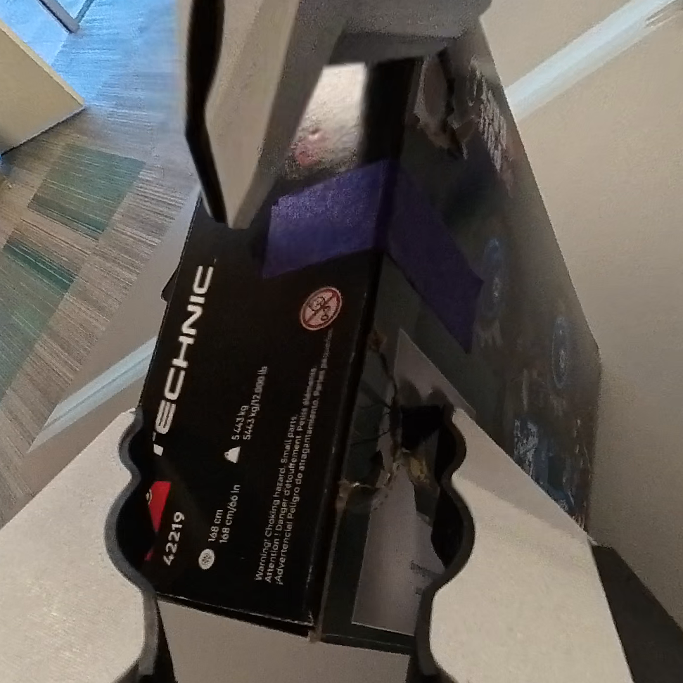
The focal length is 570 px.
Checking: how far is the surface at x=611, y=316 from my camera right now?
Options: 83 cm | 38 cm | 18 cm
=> 38 cm
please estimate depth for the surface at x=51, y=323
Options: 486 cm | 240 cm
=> 240 cm
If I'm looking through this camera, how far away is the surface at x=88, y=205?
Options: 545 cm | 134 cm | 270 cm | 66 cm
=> 270 cm
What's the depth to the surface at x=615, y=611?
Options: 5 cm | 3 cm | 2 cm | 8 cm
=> 8 cm
